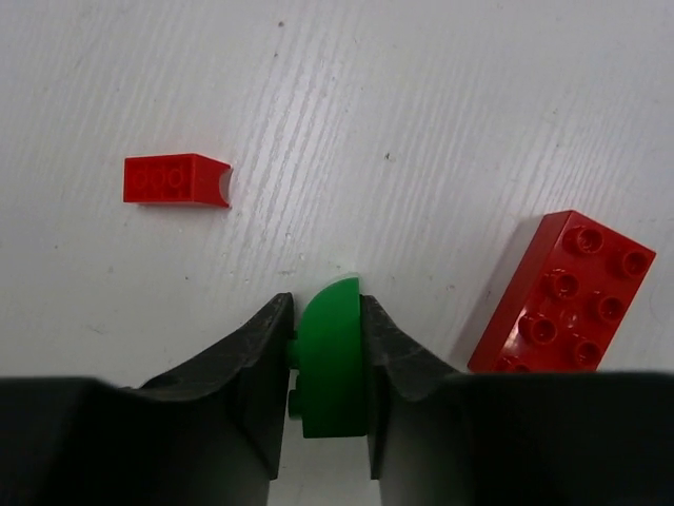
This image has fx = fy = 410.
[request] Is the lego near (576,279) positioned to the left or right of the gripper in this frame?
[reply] From what I can see, right.
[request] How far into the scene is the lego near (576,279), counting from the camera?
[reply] 5.0 inches.
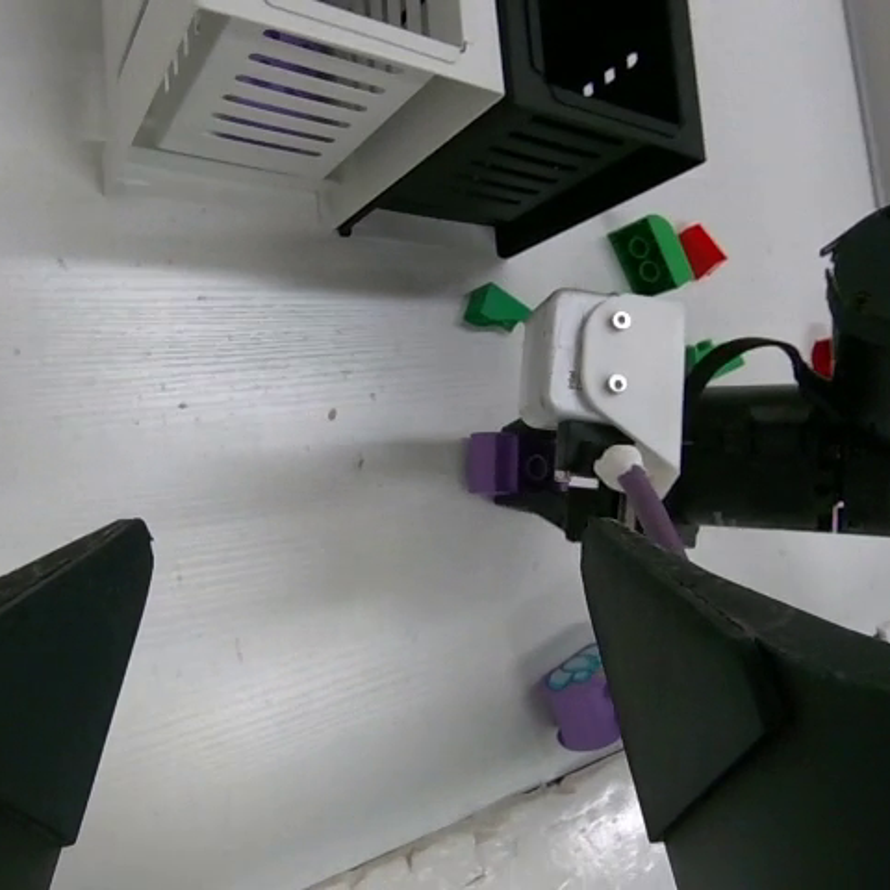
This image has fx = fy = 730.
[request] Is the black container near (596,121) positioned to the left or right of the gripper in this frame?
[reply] From what I can see, right.
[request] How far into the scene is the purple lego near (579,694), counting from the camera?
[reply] 14.4 inches.
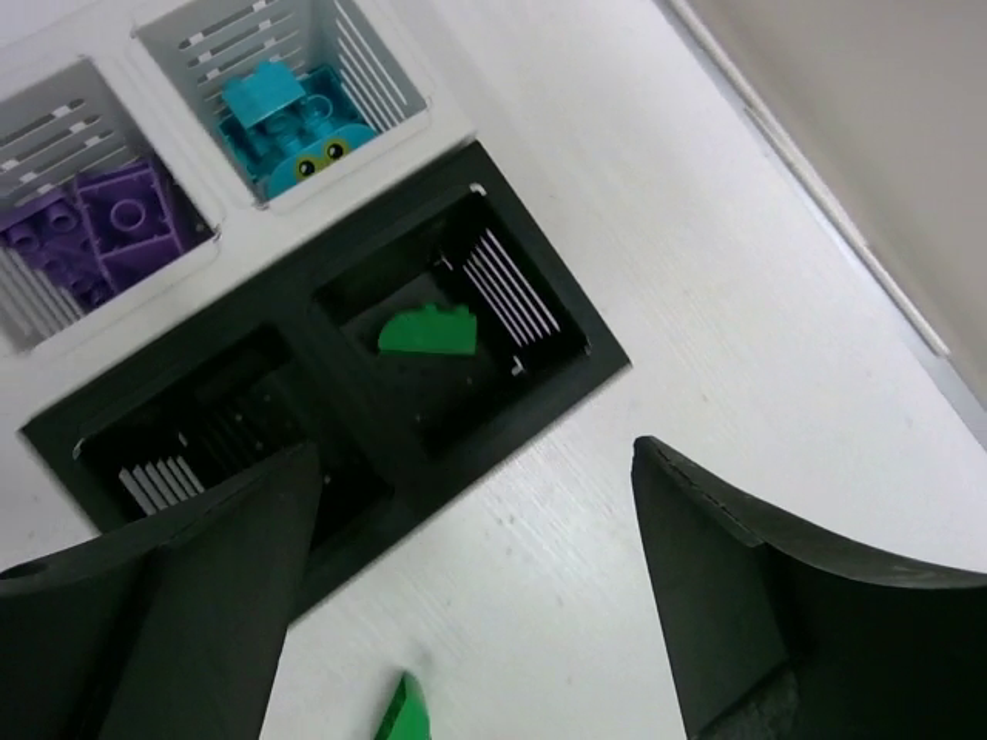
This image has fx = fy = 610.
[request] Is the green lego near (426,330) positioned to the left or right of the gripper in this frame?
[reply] From what I can see, left.
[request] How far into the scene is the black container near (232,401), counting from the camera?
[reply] 12.2 inches.
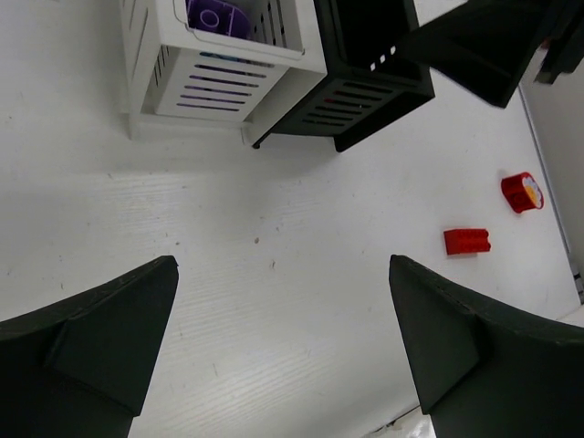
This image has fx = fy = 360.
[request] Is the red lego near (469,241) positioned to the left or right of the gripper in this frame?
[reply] From what I can see, right.
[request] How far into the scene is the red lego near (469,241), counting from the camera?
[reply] 17.7 inches.
